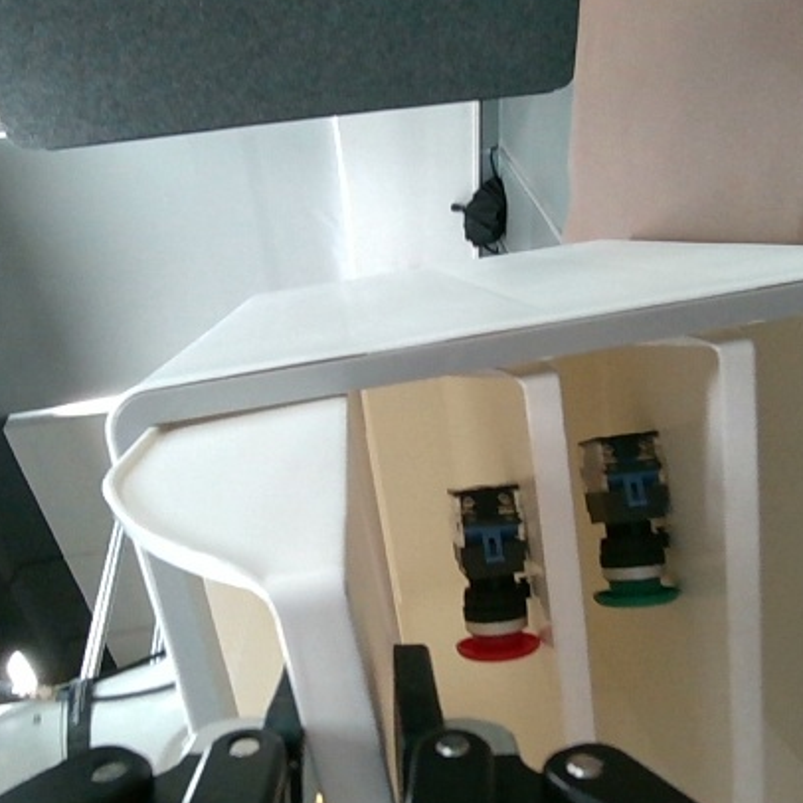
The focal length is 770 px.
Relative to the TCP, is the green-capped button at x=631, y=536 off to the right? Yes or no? Yes.
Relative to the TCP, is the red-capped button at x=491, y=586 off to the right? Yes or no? Yes.
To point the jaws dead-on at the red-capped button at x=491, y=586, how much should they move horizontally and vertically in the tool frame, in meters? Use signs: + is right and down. [0.048, 0.026]
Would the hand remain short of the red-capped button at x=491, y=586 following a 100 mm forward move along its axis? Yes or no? Yes.
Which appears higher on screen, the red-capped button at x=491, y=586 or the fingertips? The red-capped button at x=491, y=586.
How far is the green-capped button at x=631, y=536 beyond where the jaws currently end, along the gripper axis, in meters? 0.185
